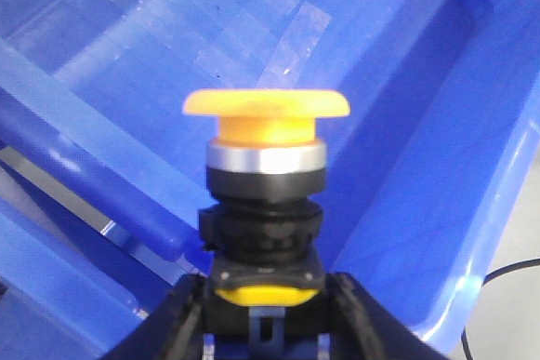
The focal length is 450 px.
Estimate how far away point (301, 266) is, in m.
0.10
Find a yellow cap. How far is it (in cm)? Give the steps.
Pixel: (256, 118)
Edge pixels: (266, 89), (266, 146)
Apparent span = 146 - 89 = 57 px
True span ≈ 1.1 cm
Distance = focal length * true span / apparent span = 450 * 1.1 / 57 = 8.7 cm
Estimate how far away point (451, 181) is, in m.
0.26
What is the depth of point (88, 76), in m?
0.35
